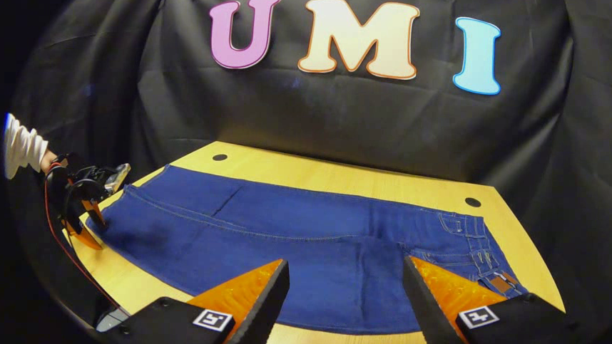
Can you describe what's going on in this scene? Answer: A pair of dark blue jeans is laid out on a light wooden table, with the two orange and black fingers of a gripper in the foreground. Another device with orange and black parts is at the left end of the jeans. Behind the table hangs a black cloth with the colourful letters U, M and I on it.
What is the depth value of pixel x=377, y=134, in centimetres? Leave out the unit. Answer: 59.5
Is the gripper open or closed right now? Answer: It's open.
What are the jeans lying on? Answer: A light wooden table.
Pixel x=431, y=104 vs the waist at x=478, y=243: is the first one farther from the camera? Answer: Yep
